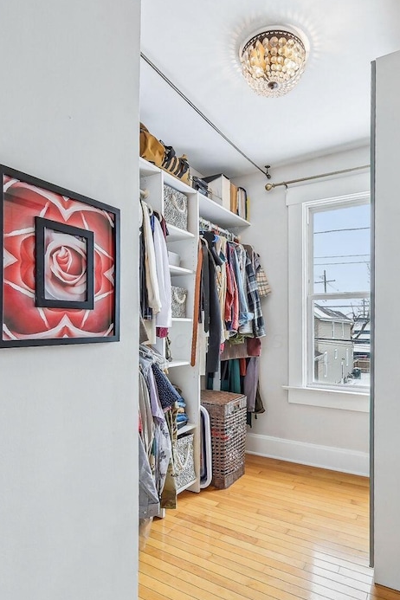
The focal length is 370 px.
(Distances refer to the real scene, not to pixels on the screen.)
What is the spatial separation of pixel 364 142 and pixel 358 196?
39 cm

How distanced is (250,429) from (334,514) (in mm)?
1257

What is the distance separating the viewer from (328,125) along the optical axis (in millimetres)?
2690

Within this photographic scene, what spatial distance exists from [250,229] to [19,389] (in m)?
2.93

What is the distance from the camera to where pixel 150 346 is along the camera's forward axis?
2.19 m

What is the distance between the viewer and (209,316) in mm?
2698

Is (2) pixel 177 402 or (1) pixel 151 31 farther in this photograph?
(2) pixel 177 402

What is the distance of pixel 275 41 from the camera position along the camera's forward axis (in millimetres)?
1897

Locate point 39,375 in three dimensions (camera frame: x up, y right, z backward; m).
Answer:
(-0.18, -0.37, -0.88)

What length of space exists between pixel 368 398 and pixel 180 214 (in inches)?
77.7

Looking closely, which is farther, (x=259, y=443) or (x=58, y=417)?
(x=259, y=443)

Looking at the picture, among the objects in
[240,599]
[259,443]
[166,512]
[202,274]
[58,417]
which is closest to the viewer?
[58,417]

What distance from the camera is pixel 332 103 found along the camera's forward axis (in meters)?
2.44

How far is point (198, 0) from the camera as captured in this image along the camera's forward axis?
1757 millimetres

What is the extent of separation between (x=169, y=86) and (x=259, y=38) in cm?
62

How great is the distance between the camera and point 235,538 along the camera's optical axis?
193cm

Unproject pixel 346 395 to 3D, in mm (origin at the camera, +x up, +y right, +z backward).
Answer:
(-768, 1176, -2841)

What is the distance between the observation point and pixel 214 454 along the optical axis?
2625mm

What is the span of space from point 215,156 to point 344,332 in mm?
1797

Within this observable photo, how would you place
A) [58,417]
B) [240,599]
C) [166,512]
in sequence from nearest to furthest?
[58,417] < [240,599] < [166,512]

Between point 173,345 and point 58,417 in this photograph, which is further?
point 173,345

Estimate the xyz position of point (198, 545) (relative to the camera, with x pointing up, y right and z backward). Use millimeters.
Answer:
(-1324, -8, -1878)

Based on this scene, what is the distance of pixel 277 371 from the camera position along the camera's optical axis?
3.26 meters
